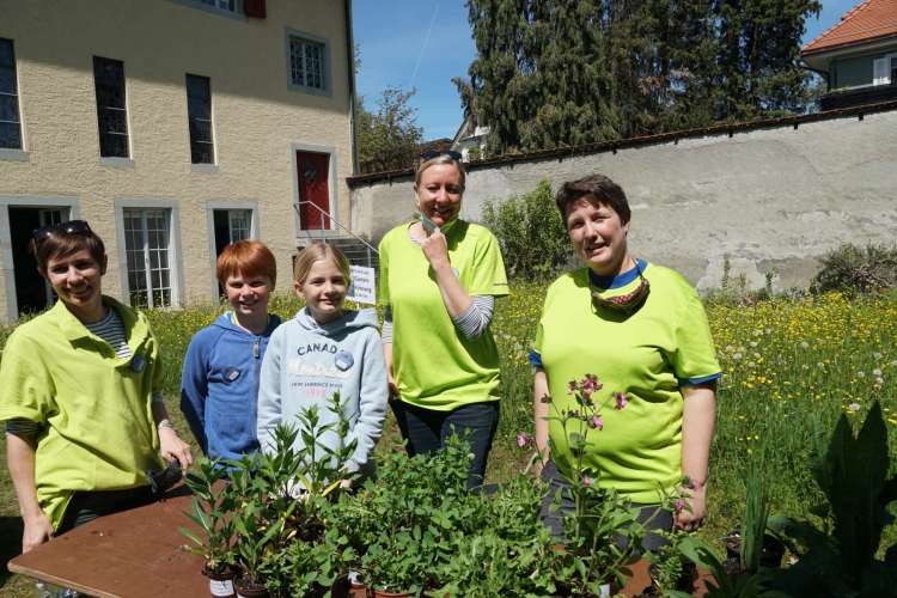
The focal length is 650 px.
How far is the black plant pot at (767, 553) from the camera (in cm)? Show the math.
Edges: (725, 548), (784, 548)
Real span ≈ 12.1 cm
Span in pixels = 784 - 725 = 59 px
Depth = focal length * real span / span in pixels = 650 * 12.1 / 59 = 133.3 cm
